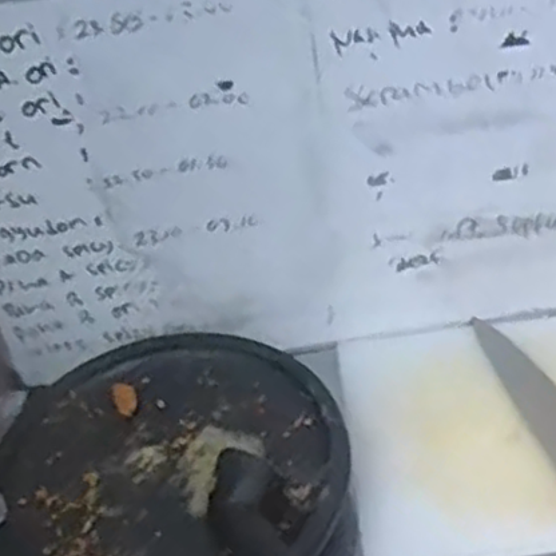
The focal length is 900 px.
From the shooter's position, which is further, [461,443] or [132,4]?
[461,443]

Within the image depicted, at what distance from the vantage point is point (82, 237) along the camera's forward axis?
0.827m

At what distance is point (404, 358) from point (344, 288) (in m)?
0.091

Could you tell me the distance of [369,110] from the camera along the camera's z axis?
30.41 inches

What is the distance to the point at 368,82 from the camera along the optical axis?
0.758m

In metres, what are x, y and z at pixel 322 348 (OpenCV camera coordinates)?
(0.045, 0.070, 0.911)

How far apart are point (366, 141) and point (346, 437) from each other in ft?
0.847

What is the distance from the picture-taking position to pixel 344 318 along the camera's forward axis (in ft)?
2.964

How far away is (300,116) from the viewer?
77.4 centimetres

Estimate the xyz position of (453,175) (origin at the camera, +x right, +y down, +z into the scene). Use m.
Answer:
(0.162, -0.094, 0.820)

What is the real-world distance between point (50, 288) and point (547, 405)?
468 mm

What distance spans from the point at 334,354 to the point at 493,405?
170 mm

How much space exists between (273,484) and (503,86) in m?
0.385

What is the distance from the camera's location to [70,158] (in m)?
0.774

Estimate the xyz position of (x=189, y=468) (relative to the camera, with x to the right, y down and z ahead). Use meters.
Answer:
(-0.075, 0.161, 0.780)

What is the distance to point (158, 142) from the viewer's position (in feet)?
2.544

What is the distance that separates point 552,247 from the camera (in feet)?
2.835

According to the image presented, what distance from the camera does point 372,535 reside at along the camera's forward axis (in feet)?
2.391

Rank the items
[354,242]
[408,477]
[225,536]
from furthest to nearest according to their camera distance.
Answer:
[354,242]
[408,477]
[225,536]

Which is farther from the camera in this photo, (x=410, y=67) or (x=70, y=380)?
(x=70, y=380)

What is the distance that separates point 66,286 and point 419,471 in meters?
0.362

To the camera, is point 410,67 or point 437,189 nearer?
point 410,67

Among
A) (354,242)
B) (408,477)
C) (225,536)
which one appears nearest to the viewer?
(225,536)
